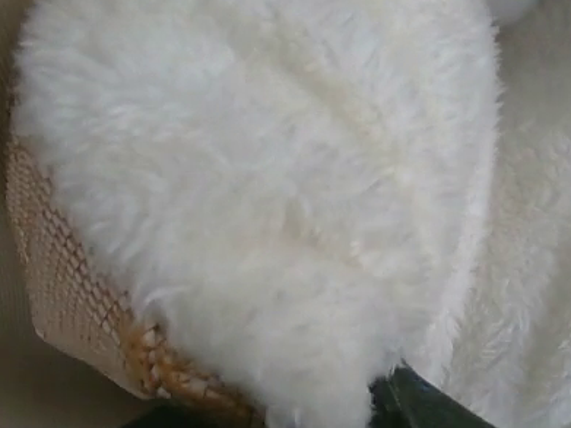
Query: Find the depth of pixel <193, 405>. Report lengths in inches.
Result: 3.4 inches
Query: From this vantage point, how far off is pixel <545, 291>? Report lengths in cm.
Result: 18.4 centimetres
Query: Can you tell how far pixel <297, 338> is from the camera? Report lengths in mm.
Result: 92 millimetres
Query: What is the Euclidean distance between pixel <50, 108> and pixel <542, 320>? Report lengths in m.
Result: 0.156 metres
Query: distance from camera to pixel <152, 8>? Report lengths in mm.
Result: 117 millimetres
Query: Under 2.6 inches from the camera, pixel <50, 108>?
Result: no
